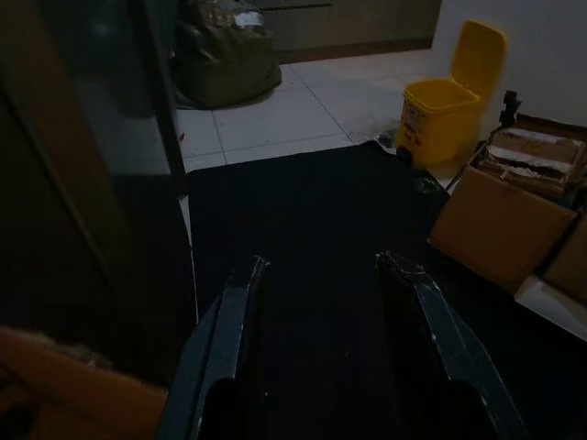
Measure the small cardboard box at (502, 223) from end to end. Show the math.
Real size ~ 22.7 cm
Endpoints: (475, 271), (522, 190)
Size in the image = sqrt((522 - 475)**2 + (271 - 190)**2) = 94 px
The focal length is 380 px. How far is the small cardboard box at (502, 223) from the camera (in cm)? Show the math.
Depth = focal length * real size / size in the image = 380 * 22.7 / 94 = 91.8 cm
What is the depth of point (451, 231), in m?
0.988
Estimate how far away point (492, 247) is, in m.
0.926
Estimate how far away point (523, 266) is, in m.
0.889
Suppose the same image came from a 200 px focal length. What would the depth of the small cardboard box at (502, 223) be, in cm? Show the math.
Depth = focal length * real size / size in the image = 200 * 22.7 / 94 = 48.3 cm
